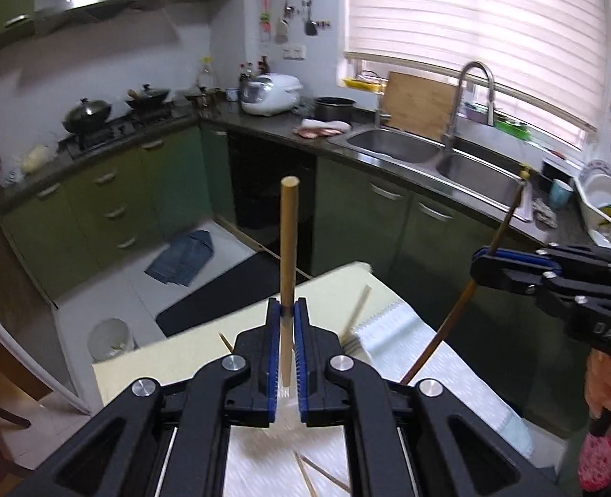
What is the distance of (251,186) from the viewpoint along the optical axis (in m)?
1.488

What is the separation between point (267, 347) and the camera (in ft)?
0.297

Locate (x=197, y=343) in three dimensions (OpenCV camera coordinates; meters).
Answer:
(-0.197, 0.178, 0.484)

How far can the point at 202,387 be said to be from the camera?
0.219 feet

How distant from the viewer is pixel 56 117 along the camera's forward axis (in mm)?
1147

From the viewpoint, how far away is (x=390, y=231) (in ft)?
3.337

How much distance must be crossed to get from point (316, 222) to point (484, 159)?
846 millimetres

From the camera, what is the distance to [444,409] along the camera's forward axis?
0.059m

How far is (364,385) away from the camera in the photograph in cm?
7.0

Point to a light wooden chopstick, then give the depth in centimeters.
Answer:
(288, 239), 12.1 centimeters

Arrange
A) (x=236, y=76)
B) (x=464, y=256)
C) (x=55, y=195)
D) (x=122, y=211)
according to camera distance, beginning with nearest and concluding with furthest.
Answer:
(x=464, y=256), (x=55, y=195), (x=122, y=211), (x=236, y=76)

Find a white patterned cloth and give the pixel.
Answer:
[465,378]

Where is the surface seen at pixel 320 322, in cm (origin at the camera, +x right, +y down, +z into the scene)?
(2.9, 14.2, 53.7)

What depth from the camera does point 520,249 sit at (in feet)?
2.240

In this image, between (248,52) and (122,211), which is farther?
(248,52)

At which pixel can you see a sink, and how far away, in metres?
(428,155), 1.063 metres

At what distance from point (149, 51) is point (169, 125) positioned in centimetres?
77.2

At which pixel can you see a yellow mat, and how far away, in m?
[167, 360], 0.448 m

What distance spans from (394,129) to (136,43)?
1793 millimetres

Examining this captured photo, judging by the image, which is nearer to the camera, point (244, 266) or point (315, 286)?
point (315, 286)

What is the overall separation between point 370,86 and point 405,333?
4.277 ft
